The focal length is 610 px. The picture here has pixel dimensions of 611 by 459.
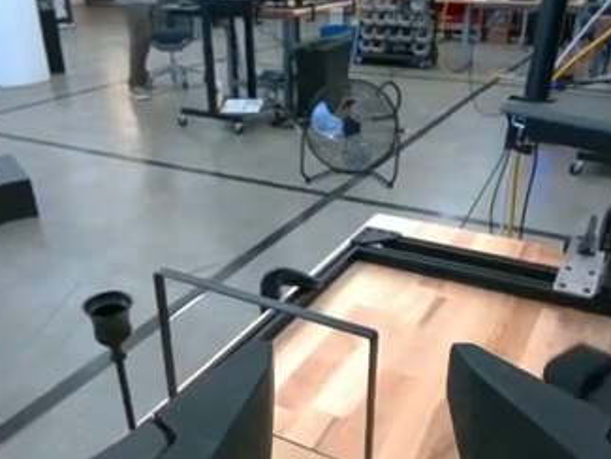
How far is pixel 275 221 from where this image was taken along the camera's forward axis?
2517 mm

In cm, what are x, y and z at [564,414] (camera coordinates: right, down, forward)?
(3.3, 2.3, 7.6)

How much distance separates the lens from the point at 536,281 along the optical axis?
819 millimetres

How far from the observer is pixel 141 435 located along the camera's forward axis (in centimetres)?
7.0

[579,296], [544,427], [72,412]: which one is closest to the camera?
[544,427]

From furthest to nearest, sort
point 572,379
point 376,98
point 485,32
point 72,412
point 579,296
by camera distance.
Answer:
1. point 485,32
2. point 376,98
3. point 72,412
4. point 579,296
5. point 572,379

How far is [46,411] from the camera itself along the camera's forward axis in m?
1.552

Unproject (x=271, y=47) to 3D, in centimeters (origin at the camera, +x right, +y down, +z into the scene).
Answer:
(-23.9, -127.6, 437.0)

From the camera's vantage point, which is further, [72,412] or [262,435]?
[72,412]

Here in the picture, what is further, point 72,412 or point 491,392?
point 72,412

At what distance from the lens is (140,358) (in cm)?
176.3

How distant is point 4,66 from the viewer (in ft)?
13.633

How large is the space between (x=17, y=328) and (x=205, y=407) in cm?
206.4

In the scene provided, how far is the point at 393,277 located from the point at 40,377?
126.7 cm

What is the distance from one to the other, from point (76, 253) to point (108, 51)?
3.376 m

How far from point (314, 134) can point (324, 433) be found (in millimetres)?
2930

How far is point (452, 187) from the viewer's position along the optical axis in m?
2.870

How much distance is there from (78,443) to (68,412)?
118 millimetres

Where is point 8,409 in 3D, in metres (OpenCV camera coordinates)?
(-0.778, 0.470, 1.568)

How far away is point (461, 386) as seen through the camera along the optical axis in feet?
0.320

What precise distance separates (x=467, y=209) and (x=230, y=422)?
104.65 inches

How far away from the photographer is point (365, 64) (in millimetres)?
4945
